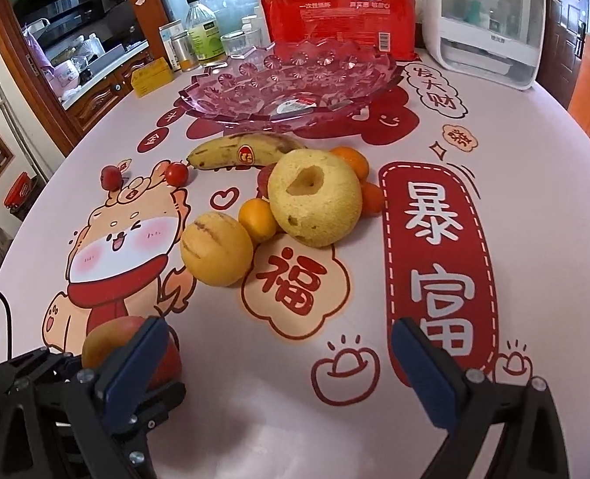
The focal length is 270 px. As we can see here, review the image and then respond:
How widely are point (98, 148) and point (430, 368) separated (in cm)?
58.3

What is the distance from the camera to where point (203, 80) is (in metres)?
0.31

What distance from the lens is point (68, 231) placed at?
275mm

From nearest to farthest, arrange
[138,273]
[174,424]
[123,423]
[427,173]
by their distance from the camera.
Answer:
1. [123,423]
2. [174,424]
3. [138,273]
4. [427,173]

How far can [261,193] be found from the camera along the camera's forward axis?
0.24m

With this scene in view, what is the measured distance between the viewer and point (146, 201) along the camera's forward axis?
275 millimetres

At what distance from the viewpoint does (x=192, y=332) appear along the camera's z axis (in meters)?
0.18

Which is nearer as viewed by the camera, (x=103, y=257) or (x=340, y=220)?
(x=340, y=220)

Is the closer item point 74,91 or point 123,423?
point 123,423

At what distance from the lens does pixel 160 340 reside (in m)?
0.10

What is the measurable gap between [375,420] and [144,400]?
0.14 meters

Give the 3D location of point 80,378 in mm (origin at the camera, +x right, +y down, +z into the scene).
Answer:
(-70, 46, 58)

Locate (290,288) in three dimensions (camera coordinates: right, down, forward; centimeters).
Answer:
(-0.3, 3.6, 19.4)

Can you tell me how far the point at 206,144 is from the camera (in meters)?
0.27

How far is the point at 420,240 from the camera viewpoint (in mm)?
201

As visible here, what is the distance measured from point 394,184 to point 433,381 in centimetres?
19.7

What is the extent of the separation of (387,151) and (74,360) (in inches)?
13.44

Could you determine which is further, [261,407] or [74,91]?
[74,91]

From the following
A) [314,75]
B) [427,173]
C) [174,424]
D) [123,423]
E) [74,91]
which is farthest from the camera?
[74,91]

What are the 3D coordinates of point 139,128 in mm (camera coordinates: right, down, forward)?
(-280, -205, 398)

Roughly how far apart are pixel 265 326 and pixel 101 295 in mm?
172

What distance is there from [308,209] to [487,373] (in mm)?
175

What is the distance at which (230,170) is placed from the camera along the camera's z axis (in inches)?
11.00
